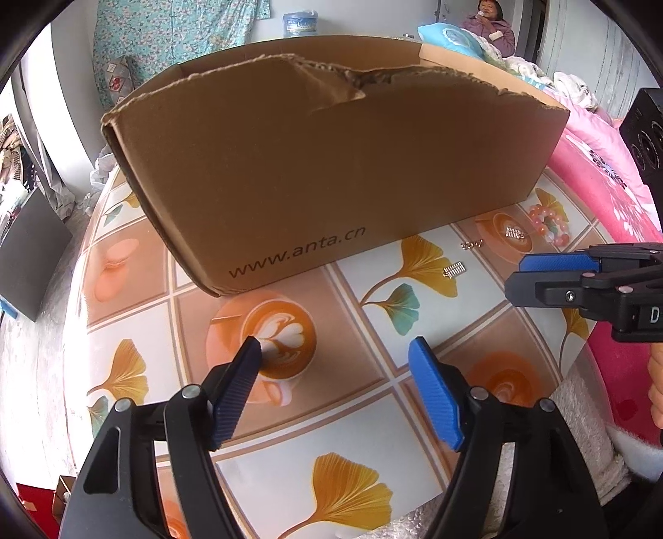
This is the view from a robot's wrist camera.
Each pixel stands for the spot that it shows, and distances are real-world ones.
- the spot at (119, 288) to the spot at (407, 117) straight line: 20.8 cm.
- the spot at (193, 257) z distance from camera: 10.3 cm.
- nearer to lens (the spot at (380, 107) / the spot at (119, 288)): The spot at (380, 107).
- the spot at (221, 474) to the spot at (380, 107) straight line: 17.1 cm.
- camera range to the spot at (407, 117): 8.4 cm.
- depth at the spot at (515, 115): 9.6 cm.
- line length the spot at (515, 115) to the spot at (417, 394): 16.7 cm.
